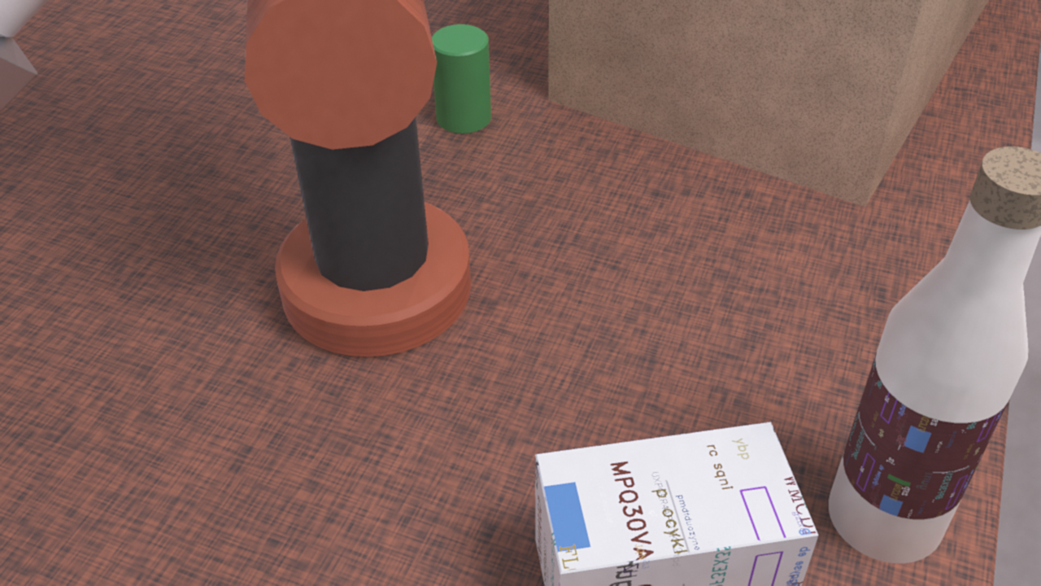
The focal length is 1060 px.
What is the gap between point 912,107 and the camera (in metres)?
0.77

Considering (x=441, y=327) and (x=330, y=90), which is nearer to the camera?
(x=330, y=90)

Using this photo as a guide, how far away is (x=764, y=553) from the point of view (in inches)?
18.70

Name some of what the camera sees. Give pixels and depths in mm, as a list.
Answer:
- box (673, 513): 480 mm

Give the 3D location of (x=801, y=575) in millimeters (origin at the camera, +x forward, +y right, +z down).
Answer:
(495, 131, 132)

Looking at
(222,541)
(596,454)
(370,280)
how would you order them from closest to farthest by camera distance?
(596,454), (222,541), (370,280)

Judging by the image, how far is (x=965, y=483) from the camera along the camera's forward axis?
0.51m

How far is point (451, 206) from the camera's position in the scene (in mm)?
755

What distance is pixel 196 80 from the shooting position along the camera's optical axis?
2.870 ft

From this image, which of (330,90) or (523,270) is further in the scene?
(523,270)

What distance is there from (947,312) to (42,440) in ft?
1.60

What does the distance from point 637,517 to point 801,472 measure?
0.489 feet

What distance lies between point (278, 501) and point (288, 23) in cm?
25.4

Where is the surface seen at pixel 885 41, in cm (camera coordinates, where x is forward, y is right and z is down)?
(66.5, 22.9, -15.7)

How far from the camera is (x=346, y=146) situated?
55.0 centimetres

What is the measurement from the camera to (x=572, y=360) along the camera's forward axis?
649 millimetres

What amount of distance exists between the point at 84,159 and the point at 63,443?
0.28 m

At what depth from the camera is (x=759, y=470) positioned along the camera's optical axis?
496mm
